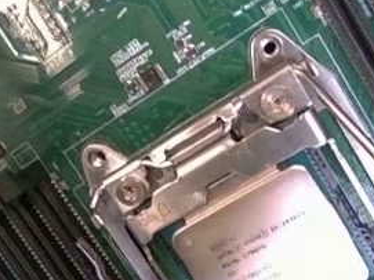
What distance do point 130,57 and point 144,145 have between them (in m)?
0.025

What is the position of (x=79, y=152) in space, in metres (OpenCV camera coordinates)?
(-0.032, 0.004, 0.158)

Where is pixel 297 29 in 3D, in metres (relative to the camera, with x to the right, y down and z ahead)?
(0.028, -0.028, 0.145)

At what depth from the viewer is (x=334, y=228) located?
0.147 m

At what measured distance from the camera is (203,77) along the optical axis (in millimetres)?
150

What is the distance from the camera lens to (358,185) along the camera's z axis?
0.148m

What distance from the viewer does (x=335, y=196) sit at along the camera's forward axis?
148 millimetres

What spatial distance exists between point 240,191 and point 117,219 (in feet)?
0.121

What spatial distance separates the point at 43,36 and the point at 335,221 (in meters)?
0.094

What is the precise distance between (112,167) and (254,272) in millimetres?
50

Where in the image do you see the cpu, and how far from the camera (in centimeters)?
(272, 253), 14.9 centimeters

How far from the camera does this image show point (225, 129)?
145mm

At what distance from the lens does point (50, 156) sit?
0.159 meters

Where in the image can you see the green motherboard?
(102, 41)

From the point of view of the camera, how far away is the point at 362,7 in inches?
5.50

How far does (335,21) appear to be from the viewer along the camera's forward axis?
14.0 centimetres
